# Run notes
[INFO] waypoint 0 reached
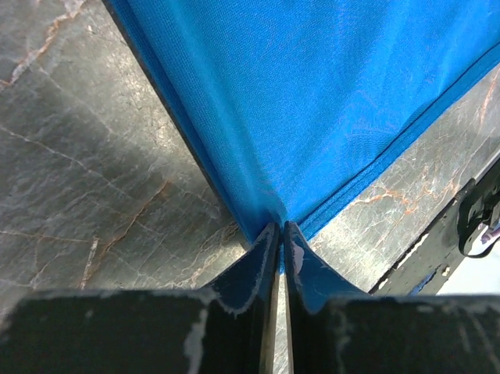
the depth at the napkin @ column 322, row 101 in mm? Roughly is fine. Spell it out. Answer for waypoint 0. one hundred forty millimetres
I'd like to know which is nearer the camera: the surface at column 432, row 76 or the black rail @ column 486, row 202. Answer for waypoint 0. the surface at column 432, row 76
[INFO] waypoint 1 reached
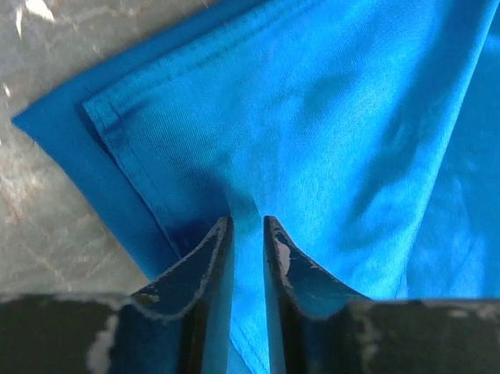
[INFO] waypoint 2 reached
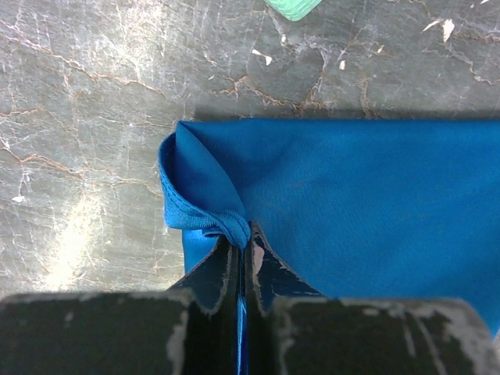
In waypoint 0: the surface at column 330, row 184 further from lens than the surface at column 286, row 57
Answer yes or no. yes
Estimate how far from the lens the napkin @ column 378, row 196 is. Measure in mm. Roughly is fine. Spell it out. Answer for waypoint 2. one hundred seventy-five millimetres
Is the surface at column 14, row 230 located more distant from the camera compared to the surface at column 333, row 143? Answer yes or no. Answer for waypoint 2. yes
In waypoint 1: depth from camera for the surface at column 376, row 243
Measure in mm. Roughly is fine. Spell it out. one hundred seventy-six millimetres
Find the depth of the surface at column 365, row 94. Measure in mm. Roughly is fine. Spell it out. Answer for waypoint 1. one hundred fifty-eight millimetres
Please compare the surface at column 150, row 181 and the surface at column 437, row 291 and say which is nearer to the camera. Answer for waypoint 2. the surface at column 150, row 181
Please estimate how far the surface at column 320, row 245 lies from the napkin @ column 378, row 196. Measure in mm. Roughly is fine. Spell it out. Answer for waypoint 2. forty-two millimetres
